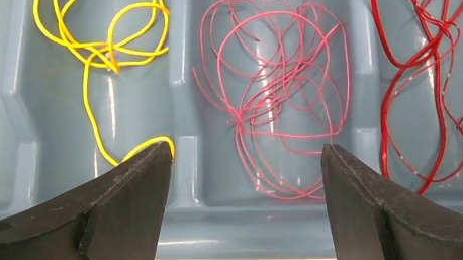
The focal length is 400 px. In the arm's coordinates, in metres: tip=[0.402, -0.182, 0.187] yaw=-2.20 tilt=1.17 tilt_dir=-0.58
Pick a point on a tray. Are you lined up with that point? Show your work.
Tray: pixel (268, 208)
Where the gripper would land if it went straight down: (281, 187)
Error right in the picture ≈ -0.005 m
Error up in the picture ≈ -0.019 m
Picture right, in the arm's axes = (cos(yaw), sin(yaw)) = (cos(-2.20), sin(-2.20)) = (-0.589, -0.808)
Picture up, in the arm's axes = (-sin(yaw), cos(yaw)) = (0.808, -0.589)
Move = error right × picture right + error up × picture up = -0.005 × (-0.589, -0.808) + (-0.019) × (0.808, -0.589) = (-0.012, 0.015) m
Goal = tip + move = (0.402, -0.182) + (-0.012, 0.015) = (0.390, -0.167) m
Distance to move = √((-0.012)² + 0.015²) = 0.019 m
Lined up (within 0.02 m)? 0.019 < 0.02, so yes
